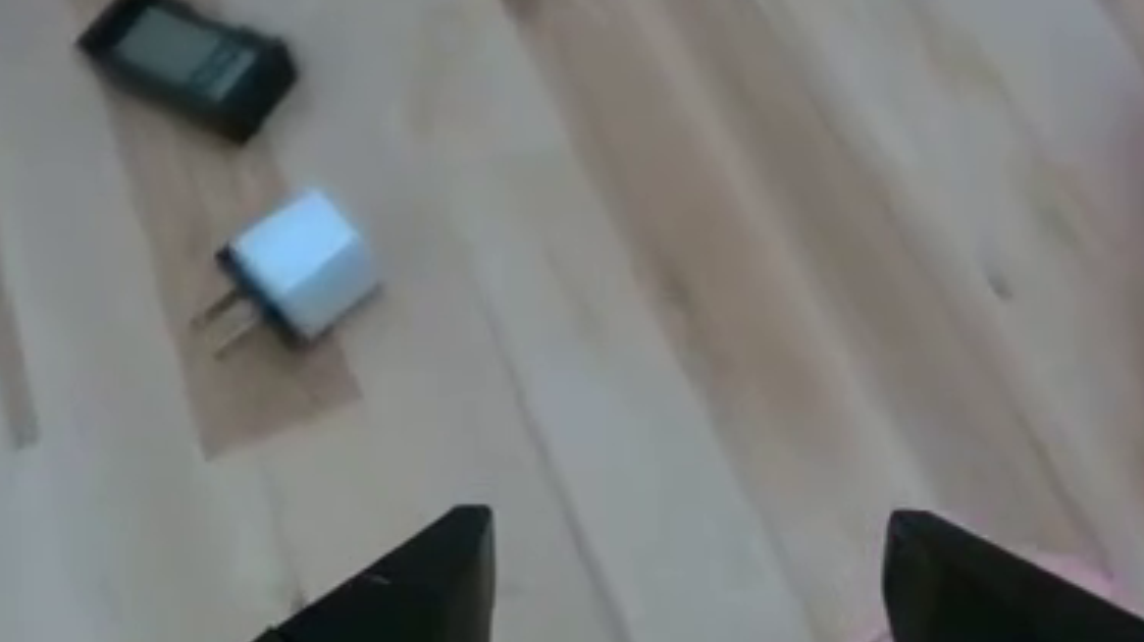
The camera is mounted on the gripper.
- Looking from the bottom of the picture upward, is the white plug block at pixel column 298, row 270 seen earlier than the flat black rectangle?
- Yes
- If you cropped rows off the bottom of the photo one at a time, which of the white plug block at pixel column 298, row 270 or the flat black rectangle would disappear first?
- The white plug block
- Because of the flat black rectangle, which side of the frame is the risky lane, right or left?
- Left
